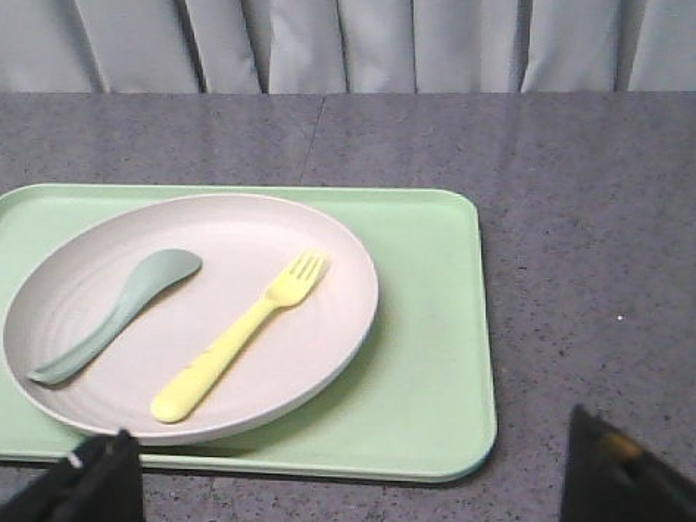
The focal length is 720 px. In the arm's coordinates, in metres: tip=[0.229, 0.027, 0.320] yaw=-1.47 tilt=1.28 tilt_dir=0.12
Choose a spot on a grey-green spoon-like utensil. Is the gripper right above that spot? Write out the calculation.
Grey-green spoon-like utensil: pixel (116, 313)
Where the gripper would land: below the image
Offset right in the image ≈ -0.159 m
Offset up in the image ≈ 0.283 m
Image right, in the arm's axes = (cos(yaw), sin(yaw)) = (cos(-1.47), sin(-1.47)) = (0.101, -0.995)
Image up, in the arm's axes = (-sin(yaw), cos(yaw)) = (0.995, 0.101)
Move = offset right * image right + offset up * image up = -0.159 * (0.101, -0.995) + 0.283 * (0.995, 0.101) = (0.266, 0.187) m
Target = tip + move = (0.229, 0.027) + (0.266, 0.187) = (0.495, 0.214) m
Length of the move = sqrt(0.266^2 + 0.187^2) = 0.325 m
Lined up (within 0.02 m)? 0.325 >= 0.02, so no
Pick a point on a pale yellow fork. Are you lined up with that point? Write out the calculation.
Pale yellow fork: pixel (237, 337)
Where the gripper would land: below the image
Offset right in the image ≈ -0.079 m
Offset up in the image ≈ 0.258 m
Image right, in the arm's axes = (cos(yaw), sin(yaw)) = (cos(-1.47), sin(-1.47)) = (0.101, -0.995)
Image up, in the arm's axes = (-sin(yaw), cos(yaw)) = (0.995, 0.101)
Move = offset right * image right + offset up * image up = -0.079 * (0.101, -0.995) + 0.258 * (0.995, 0.101) = (0.249, 0.105) m
Target = tip + move = (0.229, 0.027) + (0.249, 0.105) = (0.478, 0.132) m
Length of the move = sqrt(0.249^2 + 0.105^2) = 0.270 m
Lined up (within 0.02 m)? 0.270 >= 0.02, so no
